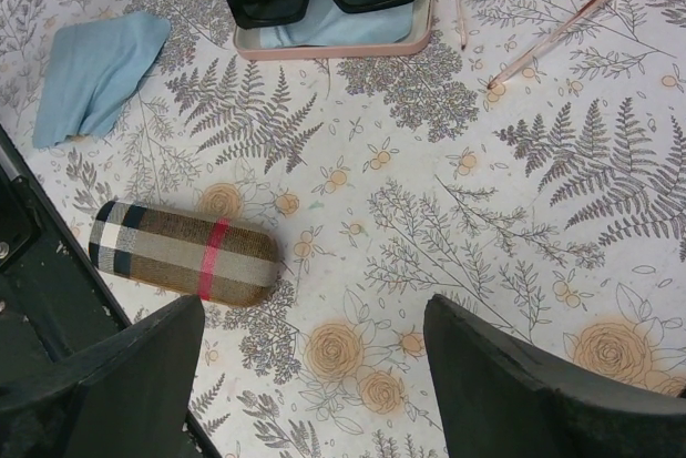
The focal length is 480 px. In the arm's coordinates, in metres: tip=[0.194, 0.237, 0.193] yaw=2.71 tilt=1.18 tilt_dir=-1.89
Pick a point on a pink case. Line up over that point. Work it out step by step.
Pink case: pixel (415, 41)
Where the gripper would land: (389, 346)
Error right in the image ≈ 0.032 m
Error up in the image ≈ 0.229 m
Image right, in the arm's axes = (cos(yaw), sin(yaw)) = (cos(2.71), sin(2.71)) = (-0.908, 0.418)
Image up, in the arm's axes = (-sin(yaw), cos(yaw)) = (-0.418, -0.908)
Move = error right · image right + error up · image up = 0.032 · (-0.908, 0.418) + 0.229 · (-0.418, -0.908) = (-0.125, -0.195) m
New position = tip + move = (0.194, 0.237) + (-0.125, -0.195) = (0.069, 0.042) m
Length of the move = √((-0.125)² + (-0.195)²) = 0.232 m
Lined up to begin with (within 0.02 m)? 0.232 ≥ 0.02, so no
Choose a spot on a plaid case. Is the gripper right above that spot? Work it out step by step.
Plaid case: pixel (206, 255)
Where the gripper would land: (389, 346)
Error right in the image ≈ -0.119 m
Error up in the image ≈ 0.062 m
Image right, in the arm's axes = (cos(yaw), sin(yaw)) = (cos(2.71), sin(2.71)) = (-0.908, 0.418)
Image up, in the arm's axes = (-sin(yaw), cos(yaw)) = (-0.418, -0.908)
Move = error right · image right + error up · image up = -0.119 · (-0.908, 0.418) + 0.062 · (-0.418, -0.908) = (0.082, -0.106) m
New position = tip + move = (0.194, 0.237) + (0.082, -0.106) = (0.276, 0.131) m
Length of the move = √(0.082² + (-0.106)²) = 0.134 m
Lined up (within 0.02 m)? 0.134 ≥ 0.02, so no
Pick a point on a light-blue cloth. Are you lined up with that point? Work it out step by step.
Light-blue cloth: pixel (104, 50)
Where the gripper would land: (389, 346)
Error right in the image ≈ -0.258 m
Error up in the image ≈ 0.285 m
Image right, in the arm's axes = (cos(yaw), sin(yaw)) = (cos(2.71), sin(2.71)) = (-0.908, 0.418)
Image up, in the arm's axes = (-sin(yaw), cos(yaw)) = (-0.418, -0.908)
Move = error right · image right + error up · image up = -0.258 · (-0.908, 0.418) + 0.285 · (-0.418, -0.908) = (0.115, -0.367) m
New position = tip + move = (0.194, 0.237) + (0.115, -0.367) = (0.309, -0.130) m
Length of the move = √(0.115² + (-0.367)²) = 0.385 m
Lined up (within 0.02 m)? 0.385 ≥ 0.02, so no
